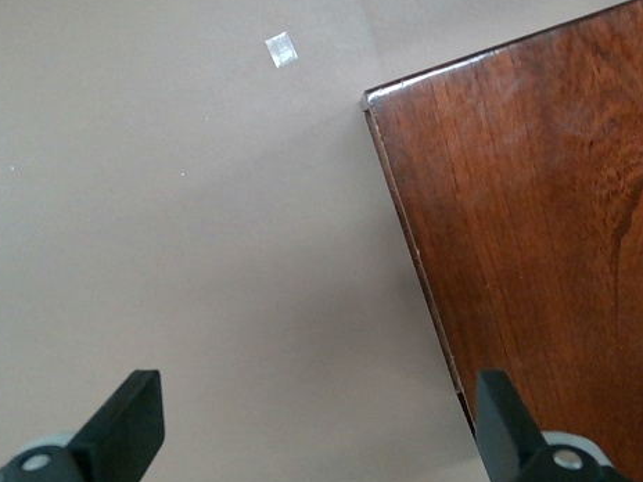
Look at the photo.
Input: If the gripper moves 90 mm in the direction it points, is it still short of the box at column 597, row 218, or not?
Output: Yes
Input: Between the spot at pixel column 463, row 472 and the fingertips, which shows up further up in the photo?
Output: The fingertips are further up in the photo.
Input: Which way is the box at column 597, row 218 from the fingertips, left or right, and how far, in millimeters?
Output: Approximately 183 mm right.
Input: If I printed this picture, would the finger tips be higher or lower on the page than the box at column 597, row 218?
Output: The finger tips are lower in the picture.
